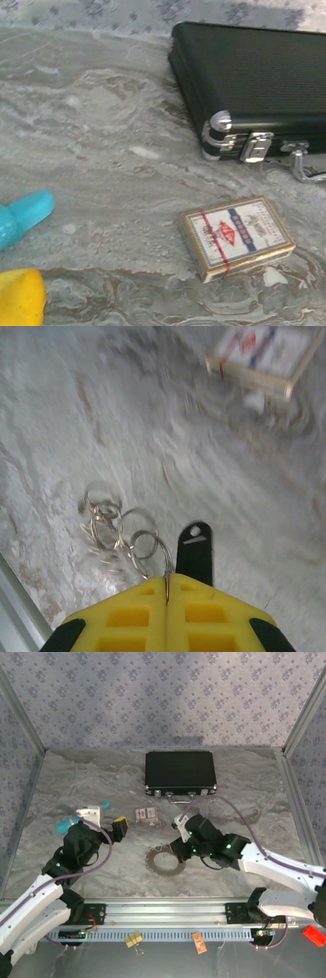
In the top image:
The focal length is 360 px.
> Relative to the gripper, is the red-and-white card box at pixel (236,236) on the left? (Y/N)
N
> Along the approach axis, how far is the red-and-white card box at pixel (236,236) ahead of the jaws? Round it. Answer in a sentence.
It's 18cm.
